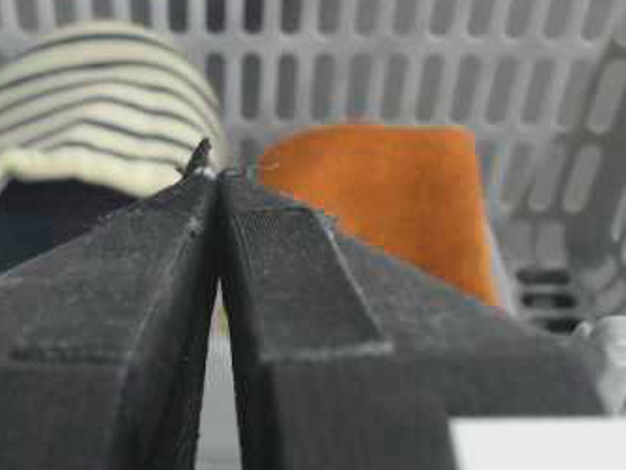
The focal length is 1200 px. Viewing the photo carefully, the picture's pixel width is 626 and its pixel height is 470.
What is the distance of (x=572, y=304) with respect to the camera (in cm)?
53.8

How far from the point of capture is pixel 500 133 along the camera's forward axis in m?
0.53

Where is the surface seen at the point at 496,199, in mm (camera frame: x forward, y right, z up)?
(551, 83, 16)

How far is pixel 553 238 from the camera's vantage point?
56.2 centimetres

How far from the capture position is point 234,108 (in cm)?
50.1

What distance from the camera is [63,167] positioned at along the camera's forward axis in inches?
16.01

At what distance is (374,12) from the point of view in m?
0.49

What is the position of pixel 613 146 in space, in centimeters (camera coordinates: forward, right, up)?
(53.1, 13.1, 3.9)

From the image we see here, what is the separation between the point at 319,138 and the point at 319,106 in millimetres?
48

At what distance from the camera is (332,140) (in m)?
0.47

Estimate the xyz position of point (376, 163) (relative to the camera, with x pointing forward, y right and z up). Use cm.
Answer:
(46.0, 2.4, 2.7)

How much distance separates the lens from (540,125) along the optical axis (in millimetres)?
525

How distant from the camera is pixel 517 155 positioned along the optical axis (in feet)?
1.76
